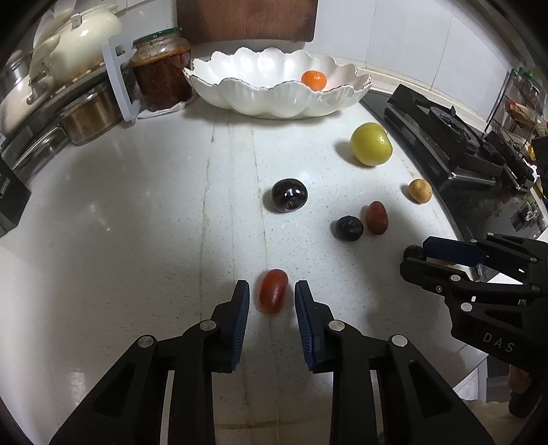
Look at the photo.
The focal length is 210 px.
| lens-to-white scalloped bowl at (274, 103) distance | 200 millimetres |
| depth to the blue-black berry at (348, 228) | 154 millimetres |
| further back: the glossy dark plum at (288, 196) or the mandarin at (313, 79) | the mandarin |
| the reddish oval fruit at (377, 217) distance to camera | 158 millimetres |
